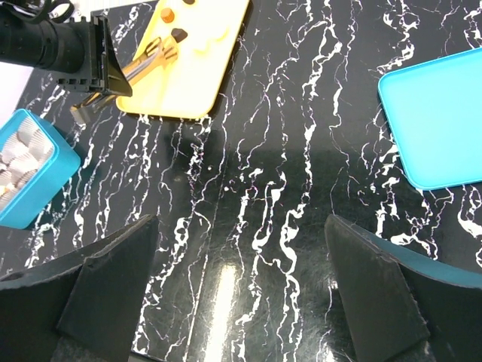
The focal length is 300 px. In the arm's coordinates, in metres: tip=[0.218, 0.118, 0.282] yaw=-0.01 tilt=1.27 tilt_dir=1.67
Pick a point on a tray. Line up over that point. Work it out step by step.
Tray: at (431, 98)
Spot straight below the gripper: (308, 271)
Gap right in the image ≈ 0.191 m
Gap up in the image ≈ 0.227 m
Image right, in the arm's axes = (cos(yaw), sin(yaw)) = (cos(-0.01), sin(-0.01)) = (1.000, -0.010)
Image up, in the arm's axes = (-sin(yaw), cos(yaw)) = (0.010, 1.000)
Move = gap right · image right + gap up · image up = 0.191 · (1.000, -0.010) + 0.227 · (0.010, 1.000) = (0.193, 0.225) m
New position = tip + move = (0.218, 0.118) + (0.193, 0.225) = (0.411, 0.343) m
Distance to move = √(0.193² + 0.225²) = 0.296 m
Lined up already (within 0.02 m)? 0.296 ≥ 0.02, so no
